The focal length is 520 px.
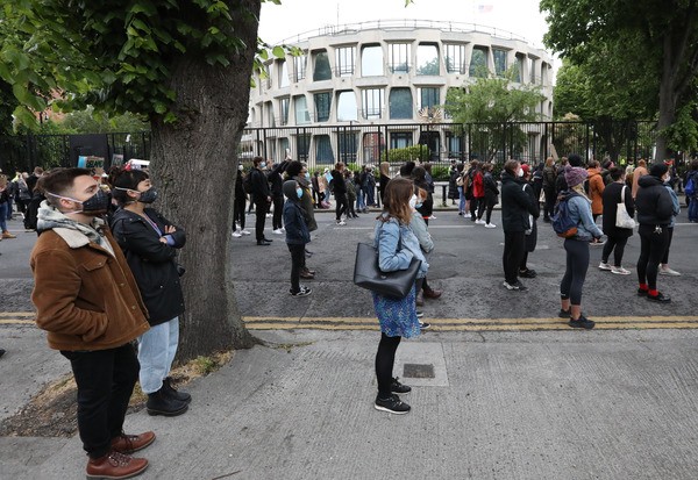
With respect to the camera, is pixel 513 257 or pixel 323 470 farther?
pixel 513 257

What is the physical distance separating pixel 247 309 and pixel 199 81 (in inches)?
129

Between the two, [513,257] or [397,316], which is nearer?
[397,316]

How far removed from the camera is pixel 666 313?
6.18 meters

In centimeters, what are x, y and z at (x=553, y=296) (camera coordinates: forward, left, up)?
(688, -268, -75)

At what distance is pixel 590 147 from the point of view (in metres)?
23.7

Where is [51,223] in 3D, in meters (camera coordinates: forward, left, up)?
(2.77, 1.57, 0.09)

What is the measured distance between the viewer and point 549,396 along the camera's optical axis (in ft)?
13.1

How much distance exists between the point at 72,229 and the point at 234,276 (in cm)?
550

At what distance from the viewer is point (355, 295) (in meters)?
7.12

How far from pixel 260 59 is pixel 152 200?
104 inches

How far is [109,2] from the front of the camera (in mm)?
3867

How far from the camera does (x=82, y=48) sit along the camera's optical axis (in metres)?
4.19

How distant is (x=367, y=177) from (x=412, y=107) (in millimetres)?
35717

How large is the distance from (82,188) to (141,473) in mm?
1701

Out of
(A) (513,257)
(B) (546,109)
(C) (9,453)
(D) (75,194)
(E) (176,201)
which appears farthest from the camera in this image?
(B) (546,109)

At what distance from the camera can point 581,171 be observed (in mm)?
5828

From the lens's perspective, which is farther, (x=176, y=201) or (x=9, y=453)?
(x=176, y=201)

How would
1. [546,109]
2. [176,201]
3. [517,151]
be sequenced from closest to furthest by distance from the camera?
[176,201] < [517,151] < [546,109]

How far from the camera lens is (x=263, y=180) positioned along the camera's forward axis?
11.2 m

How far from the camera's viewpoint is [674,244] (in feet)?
32.7

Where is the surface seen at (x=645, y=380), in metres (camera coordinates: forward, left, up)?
(4.27, -2.41, -1.15)

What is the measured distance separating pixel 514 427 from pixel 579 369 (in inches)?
50.9
